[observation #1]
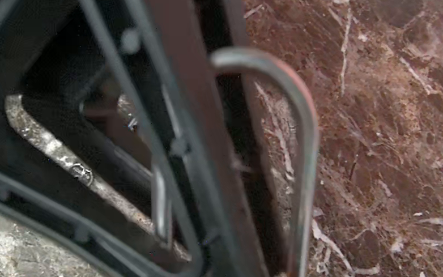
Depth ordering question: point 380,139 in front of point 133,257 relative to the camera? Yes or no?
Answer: no
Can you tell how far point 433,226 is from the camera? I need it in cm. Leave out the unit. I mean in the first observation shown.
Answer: 32.4
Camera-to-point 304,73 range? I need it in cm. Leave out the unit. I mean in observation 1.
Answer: 35.4
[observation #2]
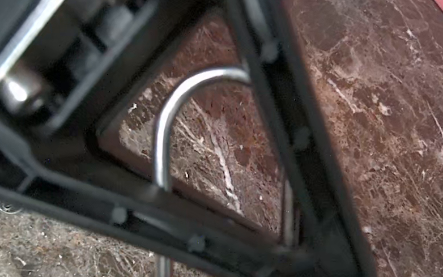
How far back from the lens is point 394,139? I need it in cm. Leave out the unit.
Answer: 40.0
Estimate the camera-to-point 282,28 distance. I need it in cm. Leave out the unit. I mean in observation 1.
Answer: 36.5
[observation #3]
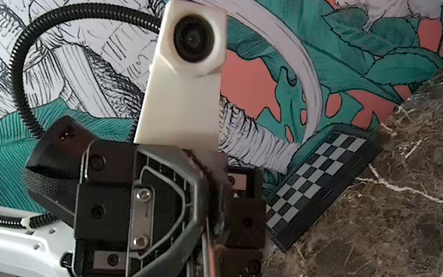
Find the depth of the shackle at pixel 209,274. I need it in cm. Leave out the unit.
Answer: 12.5
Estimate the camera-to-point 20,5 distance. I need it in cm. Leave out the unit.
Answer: 66.6
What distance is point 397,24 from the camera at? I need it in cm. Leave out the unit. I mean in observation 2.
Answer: 46.3
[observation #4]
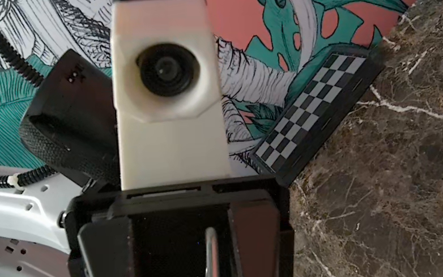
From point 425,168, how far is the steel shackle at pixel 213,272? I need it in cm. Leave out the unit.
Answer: 39.6
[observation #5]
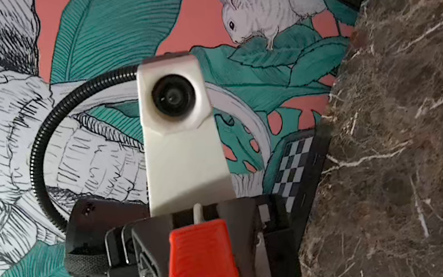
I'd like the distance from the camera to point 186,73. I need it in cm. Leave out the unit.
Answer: 18.9
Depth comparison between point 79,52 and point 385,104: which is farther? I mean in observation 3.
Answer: point 385,104
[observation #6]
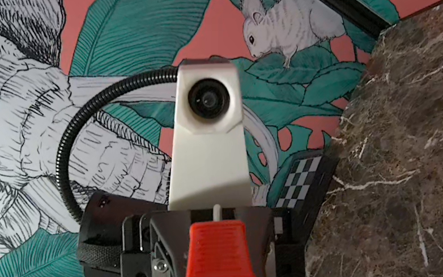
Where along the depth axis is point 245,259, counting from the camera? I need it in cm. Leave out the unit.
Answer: 11.3
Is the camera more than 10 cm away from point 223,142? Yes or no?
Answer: yes
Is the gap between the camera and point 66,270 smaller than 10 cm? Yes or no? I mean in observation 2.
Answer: no
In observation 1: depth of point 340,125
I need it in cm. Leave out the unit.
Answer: 34.2
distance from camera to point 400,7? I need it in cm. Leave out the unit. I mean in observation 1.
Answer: 39.7
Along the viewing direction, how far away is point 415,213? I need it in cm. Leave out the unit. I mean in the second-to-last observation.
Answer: 45.1
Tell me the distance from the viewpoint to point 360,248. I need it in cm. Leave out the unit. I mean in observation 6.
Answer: 53.8
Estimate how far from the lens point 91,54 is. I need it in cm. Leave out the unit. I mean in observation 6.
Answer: 74.8
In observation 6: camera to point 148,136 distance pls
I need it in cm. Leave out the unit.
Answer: 76.7
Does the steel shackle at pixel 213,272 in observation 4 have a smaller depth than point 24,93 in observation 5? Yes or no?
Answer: yes
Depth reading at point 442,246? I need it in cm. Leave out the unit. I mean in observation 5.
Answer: 39.8
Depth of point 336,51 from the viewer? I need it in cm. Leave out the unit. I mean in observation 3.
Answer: 76.2
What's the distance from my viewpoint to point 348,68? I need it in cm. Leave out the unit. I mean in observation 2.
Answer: 41.6
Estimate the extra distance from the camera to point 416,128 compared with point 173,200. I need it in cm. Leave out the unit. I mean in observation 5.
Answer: 30.8
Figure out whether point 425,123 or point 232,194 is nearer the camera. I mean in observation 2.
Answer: point 232,194
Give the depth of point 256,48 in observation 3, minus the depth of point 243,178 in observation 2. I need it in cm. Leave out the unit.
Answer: 40.6
